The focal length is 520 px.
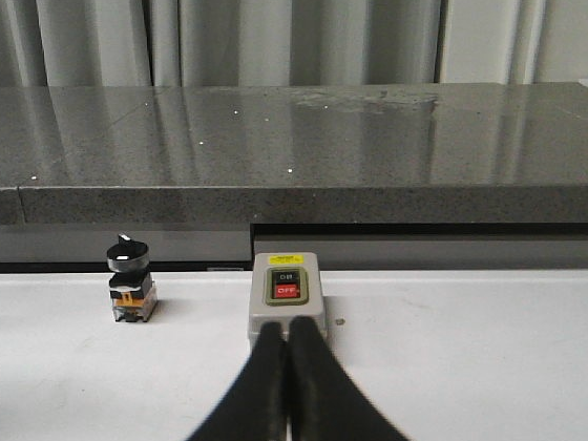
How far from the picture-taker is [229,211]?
0.513 metres

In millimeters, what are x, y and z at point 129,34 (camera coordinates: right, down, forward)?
(-322, -365, 1012)

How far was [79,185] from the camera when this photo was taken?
1.651 ft

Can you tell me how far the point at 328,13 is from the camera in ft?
3.527

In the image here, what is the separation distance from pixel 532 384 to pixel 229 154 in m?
0.390

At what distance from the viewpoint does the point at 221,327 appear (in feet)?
1.486

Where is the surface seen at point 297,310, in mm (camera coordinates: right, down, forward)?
(3, 67, 388)

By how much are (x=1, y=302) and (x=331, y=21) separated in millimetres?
849

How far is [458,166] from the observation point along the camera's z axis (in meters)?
0.562

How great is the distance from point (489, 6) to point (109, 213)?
87.1 cm

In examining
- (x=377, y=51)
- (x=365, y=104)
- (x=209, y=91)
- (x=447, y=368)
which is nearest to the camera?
(x=447, y=368)

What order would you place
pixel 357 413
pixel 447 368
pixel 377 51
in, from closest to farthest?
pixel 357 413, pixel 447 368, pixel 377 51

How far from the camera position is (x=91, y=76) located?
1089 millimetres

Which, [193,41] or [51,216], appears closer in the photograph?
[51,216]

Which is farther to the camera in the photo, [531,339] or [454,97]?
[454,97]

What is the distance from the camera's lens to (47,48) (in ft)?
3.384

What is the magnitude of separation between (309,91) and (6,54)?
635mm

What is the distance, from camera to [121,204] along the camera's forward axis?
507mm

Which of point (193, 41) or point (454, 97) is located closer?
point (454, 97)

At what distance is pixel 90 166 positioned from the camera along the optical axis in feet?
1.844

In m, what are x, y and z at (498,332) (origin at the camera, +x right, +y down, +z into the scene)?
(0.173, 0.095, 0.447)

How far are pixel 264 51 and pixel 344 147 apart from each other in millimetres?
522

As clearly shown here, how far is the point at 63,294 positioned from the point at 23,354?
0.090 meters
